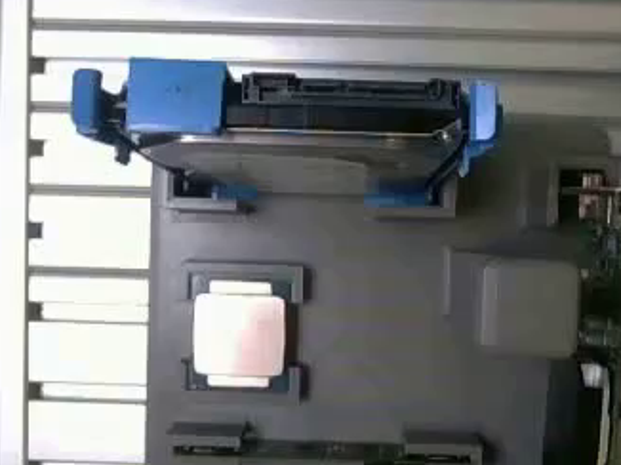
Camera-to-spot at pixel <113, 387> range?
That's 0.37 metres.

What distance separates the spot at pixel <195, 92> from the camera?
Roughly 0.21 metres from the viewpoint.

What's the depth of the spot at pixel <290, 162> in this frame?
0.25 metres.

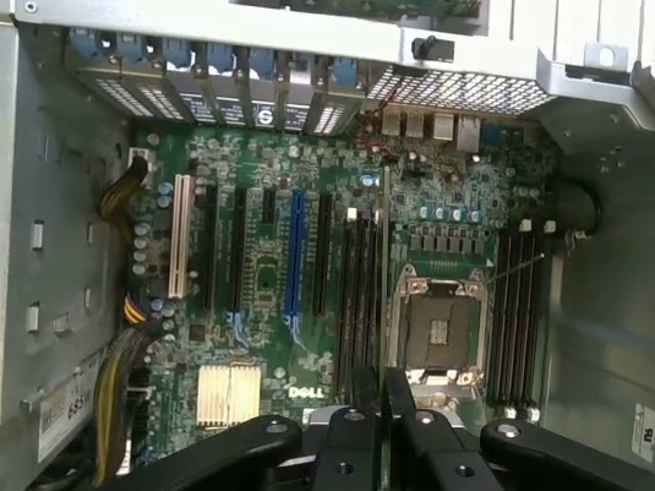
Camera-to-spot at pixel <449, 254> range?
That's 0.38 metres.

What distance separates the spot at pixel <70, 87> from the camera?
Roughly 0.25 metres from the viewpoint.

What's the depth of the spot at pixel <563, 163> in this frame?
0.38 metres.

